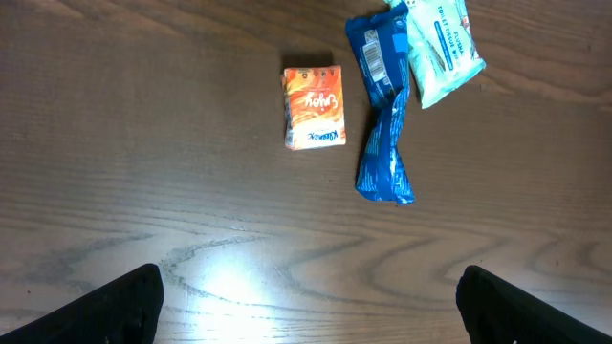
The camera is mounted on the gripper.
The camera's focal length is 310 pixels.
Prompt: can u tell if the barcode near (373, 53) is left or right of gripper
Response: Right.

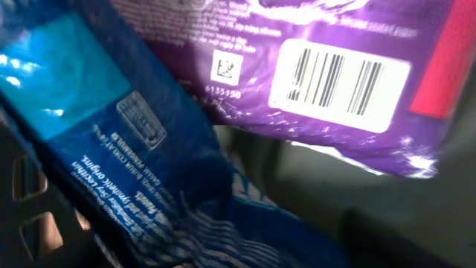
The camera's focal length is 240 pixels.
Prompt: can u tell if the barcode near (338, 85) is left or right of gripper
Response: Right.

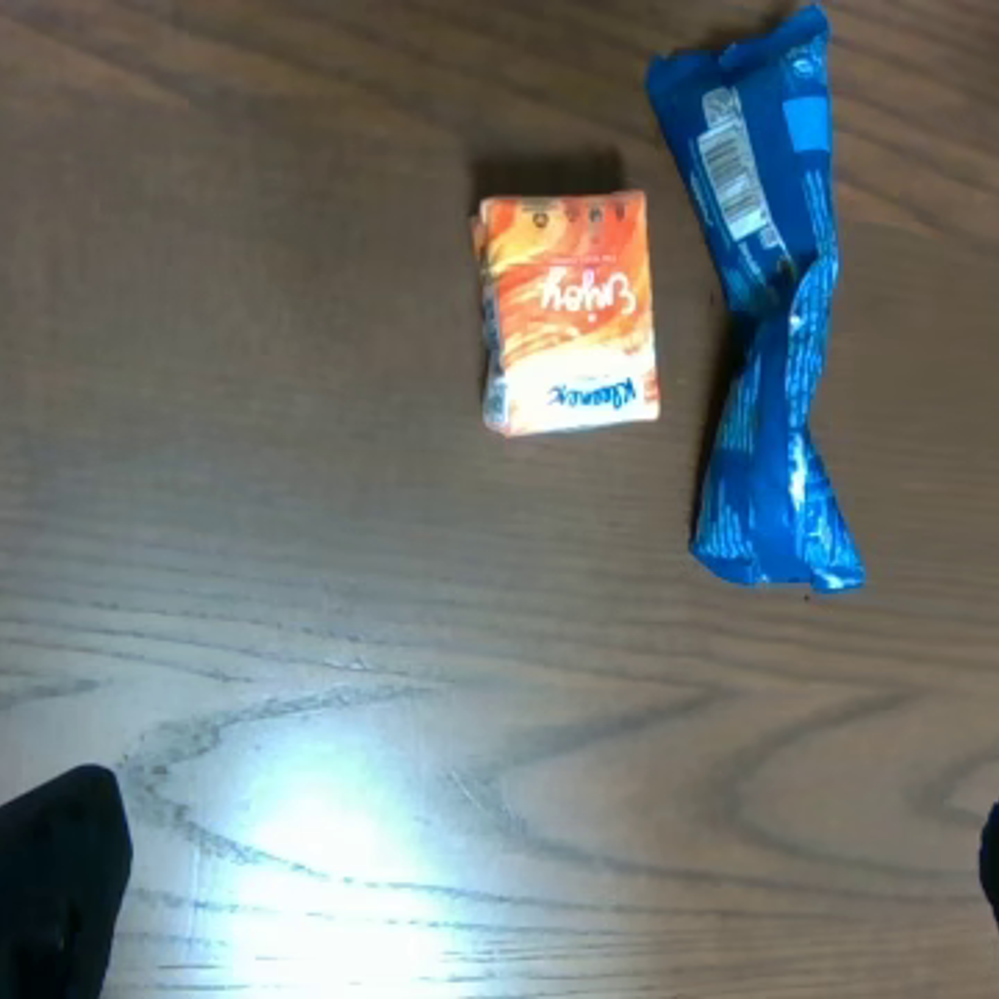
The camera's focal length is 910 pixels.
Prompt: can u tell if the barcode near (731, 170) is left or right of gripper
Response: Right.

